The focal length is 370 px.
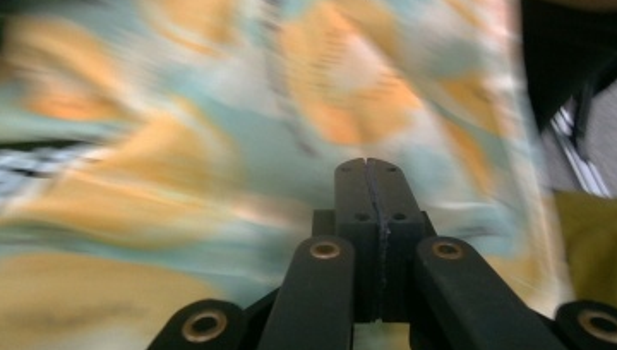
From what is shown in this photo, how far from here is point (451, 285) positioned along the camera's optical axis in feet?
0.199

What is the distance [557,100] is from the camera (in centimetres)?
35.4

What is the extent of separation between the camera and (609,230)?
0.851 ft

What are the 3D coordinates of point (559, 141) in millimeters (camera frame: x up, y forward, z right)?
(108, 1150, 812)

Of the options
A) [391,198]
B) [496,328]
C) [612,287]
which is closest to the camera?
[496,328]

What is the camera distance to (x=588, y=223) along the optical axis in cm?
27.1

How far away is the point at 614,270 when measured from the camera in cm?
23.9

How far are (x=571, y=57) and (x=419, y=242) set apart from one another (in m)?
0.334

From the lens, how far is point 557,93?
34.6 centimetres

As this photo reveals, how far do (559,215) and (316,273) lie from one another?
292 millimetres

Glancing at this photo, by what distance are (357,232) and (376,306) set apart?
1.7cm

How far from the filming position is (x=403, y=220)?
80mm

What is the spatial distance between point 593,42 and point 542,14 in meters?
0.054

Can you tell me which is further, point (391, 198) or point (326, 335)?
point (391, 198)

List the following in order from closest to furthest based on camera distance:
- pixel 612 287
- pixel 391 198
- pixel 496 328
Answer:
pixel 496 328 → pixel 391 198 → pixel 612 287

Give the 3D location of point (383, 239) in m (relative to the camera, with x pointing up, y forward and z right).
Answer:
(-0.014, 0.081, 0.016)

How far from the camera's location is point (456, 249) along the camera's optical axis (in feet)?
0.233

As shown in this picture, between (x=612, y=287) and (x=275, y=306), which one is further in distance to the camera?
(x=612, y=287)

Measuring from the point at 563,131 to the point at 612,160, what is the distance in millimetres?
172

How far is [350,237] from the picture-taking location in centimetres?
8.2

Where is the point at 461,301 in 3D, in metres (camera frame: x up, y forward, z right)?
(-0.020, 0.057, 0.024)
